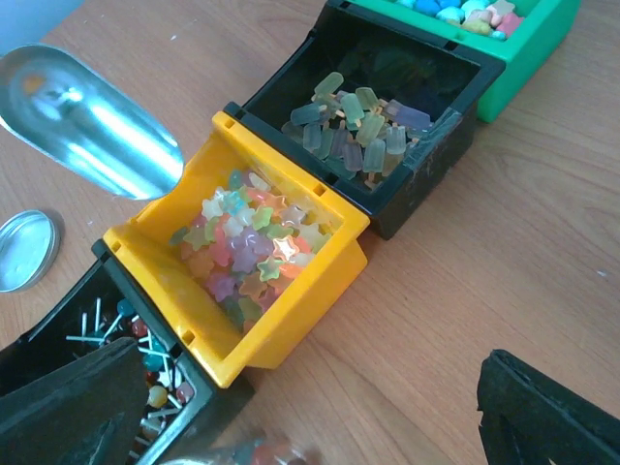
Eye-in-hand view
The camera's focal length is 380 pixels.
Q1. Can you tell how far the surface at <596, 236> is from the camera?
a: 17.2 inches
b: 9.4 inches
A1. b

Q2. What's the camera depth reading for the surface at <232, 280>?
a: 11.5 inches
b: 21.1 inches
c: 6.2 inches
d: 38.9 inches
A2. a

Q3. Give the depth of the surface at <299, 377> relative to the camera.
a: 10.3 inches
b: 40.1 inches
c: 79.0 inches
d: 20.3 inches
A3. a

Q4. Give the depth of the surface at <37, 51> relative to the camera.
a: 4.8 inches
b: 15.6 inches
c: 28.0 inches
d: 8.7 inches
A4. d

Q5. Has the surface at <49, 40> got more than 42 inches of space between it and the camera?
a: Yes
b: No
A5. b

